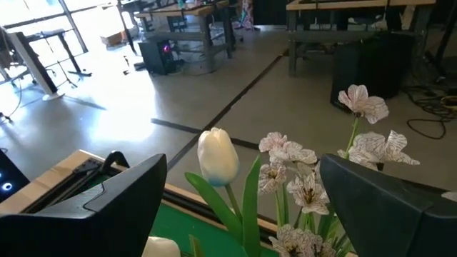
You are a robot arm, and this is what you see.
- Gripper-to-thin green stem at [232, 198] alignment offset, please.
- Move 0.3 inches left and 2.8 inches down to align with the thin green stem at [232, 198].
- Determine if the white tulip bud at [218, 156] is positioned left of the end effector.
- Yes
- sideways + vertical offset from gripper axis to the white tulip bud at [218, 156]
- To line the gripper up with the white tulip bud at [218, 156] in its own frame, it should move 0.7 inches left and 1.2 inches down.
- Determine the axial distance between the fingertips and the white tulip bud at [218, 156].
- 2.6 inches in the pointing direction.
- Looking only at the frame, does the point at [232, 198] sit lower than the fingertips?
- Yes.
